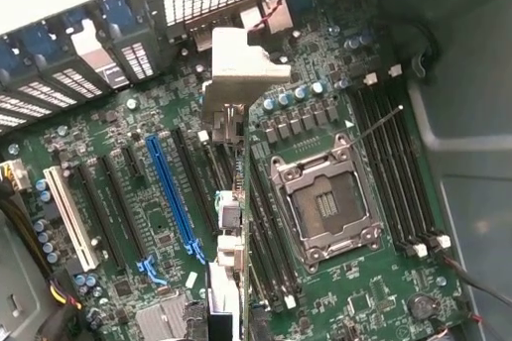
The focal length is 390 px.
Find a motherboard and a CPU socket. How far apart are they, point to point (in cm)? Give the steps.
Motherboard: at (341, 213), depth ≈ 32.1 cm
CPU socket: at (324, 193), depth ≈ 31.9 cm
Gap in the image plane ≈ 2.2 cm
Depth gap = 32.1 - 31.9 = 0.2 cm
Straight-line distance = √(gap in the image plane² + depth gap²) = √(2.2² + 0.2²) = 2.2 cm
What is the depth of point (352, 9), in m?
0.306
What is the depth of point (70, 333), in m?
0.280
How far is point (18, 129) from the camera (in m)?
0.306
